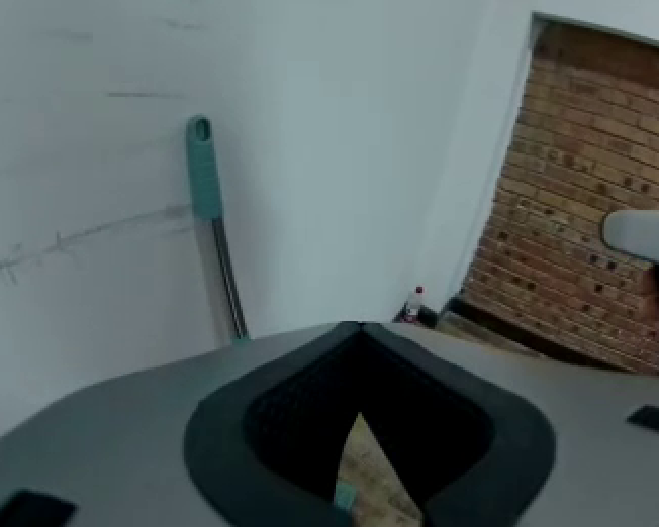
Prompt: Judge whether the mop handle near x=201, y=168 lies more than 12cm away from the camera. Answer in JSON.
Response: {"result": true}

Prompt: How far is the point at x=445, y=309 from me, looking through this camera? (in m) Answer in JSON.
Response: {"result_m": 1.467}

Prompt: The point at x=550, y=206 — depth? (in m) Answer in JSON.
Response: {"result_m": 1.036}

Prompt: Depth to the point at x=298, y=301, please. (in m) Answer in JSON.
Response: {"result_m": 0.560}

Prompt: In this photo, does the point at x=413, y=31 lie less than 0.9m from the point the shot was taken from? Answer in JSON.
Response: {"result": true}

